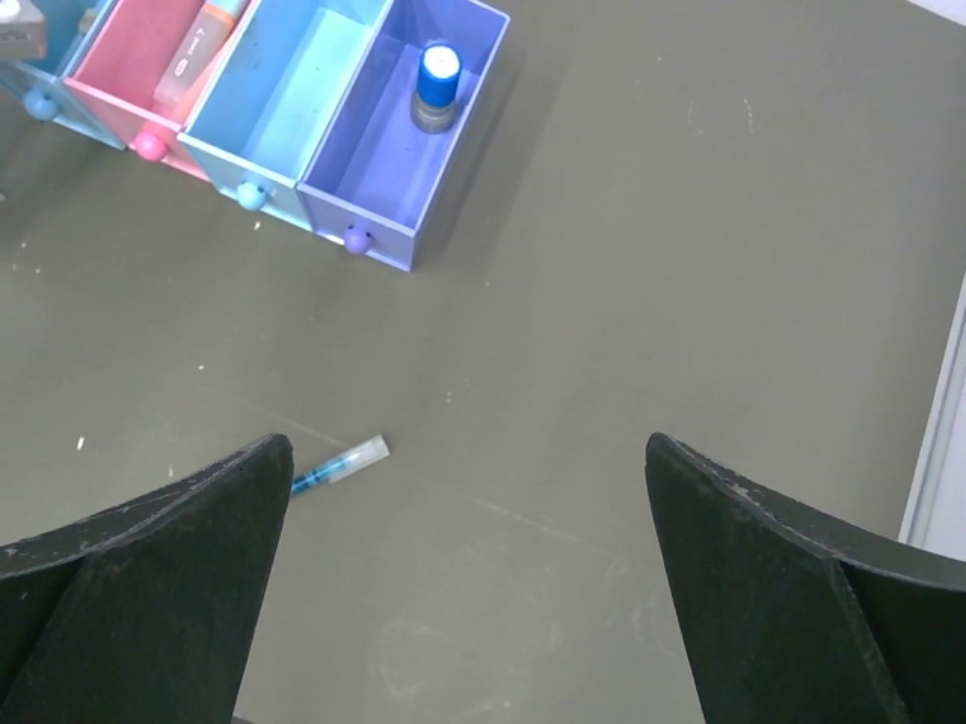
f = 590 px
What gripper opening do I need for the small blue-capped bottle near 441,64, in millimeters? roughly 26 mm
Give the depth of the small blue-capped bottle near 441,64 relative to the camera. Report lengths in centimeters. Roughly 37.7 cm.
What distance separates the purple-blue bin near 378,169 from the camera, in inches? Approximately 16.8 in.
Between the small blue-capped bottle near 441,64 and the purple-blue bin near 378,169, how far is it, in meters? It comes to 0.088 m.
